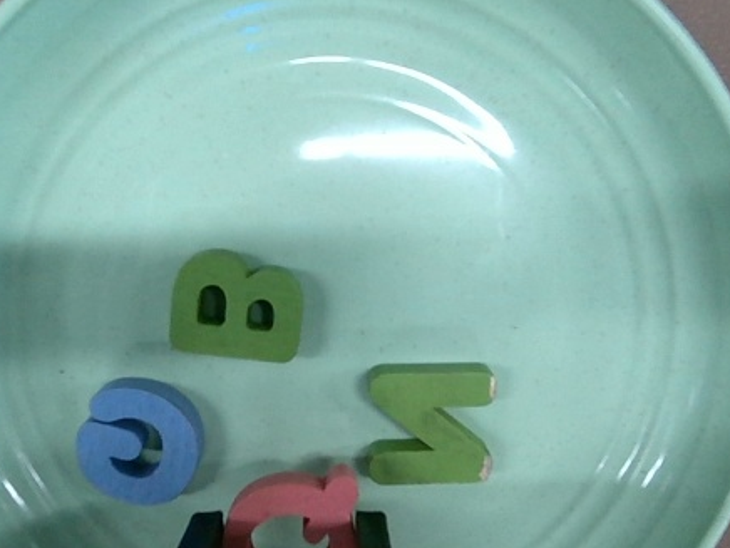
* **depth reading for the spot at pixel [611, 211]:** 0.159 m
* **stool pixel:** not in view
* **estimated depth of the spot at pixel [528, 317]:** 0.163 m
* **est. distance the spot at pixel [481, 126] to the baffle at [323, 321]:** not in this picture
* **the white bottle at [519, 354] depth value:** not in view
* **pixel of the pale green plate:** [44, 108]
